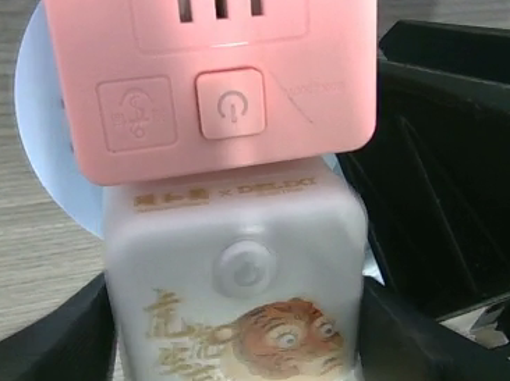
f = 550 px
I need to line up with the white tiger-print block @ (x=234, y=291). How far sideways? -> 0.001 m left
